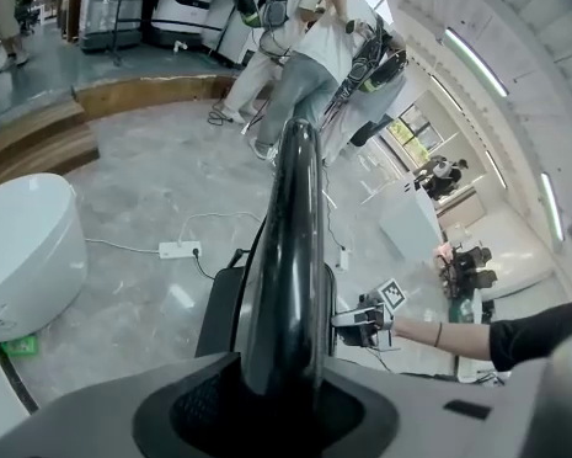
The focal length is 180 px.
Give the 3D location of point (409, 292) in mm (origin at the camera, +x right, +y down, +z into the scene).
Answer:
(1556, 731, 2048)

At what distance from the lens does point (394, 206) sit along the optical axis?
240.8 centimetres

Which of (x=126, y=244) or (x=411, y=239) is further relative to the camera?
(x=411, y=239)

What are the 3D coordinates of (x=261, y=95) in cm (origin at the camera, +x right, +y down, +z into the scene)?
(-28.0, -180.9, 228.0)

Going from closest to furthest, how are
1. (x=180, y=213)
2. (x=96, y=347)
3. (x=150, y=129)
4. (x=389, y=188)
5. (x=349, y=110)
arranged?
(x=96, y=347), (x=180, y=213), (x=150, y=129), (x=349, y=110), (x=389, y=188)

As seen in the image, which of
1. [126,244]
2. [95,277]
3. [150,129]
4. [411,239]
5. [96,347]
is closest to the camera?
[96,347]

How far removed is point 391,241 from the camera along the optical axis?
2362 millimetres

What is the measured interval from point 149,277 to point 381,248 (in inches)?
89.37

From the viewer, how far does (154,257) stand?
798mm

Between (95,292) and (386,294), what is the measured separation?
114.4cm

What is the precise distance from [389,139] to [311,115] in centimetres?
536.2

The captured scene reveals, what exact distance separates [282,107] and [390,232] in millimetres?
1975

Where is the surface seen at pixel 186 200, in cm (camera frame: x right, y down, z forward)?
(-61.6, -19.8, 107.0)

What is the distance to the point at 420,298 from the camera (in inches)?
85.73

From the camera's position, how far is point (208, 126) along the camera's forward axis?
5.163ft

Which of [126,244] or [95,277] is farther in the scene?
[126,244]

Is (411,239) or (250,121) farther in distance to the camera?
(411,239)

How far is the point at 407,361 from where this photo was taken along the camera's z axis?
1.50m

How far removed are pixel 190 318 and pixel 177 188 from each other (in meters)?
0.81

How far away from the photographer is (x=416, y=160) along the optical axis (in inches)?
203.06

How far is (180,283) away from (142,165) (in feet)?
2.83

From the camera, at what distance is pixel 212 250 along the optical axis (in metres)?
0.99

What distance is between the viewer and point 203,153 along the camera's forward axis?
1356 millimetres
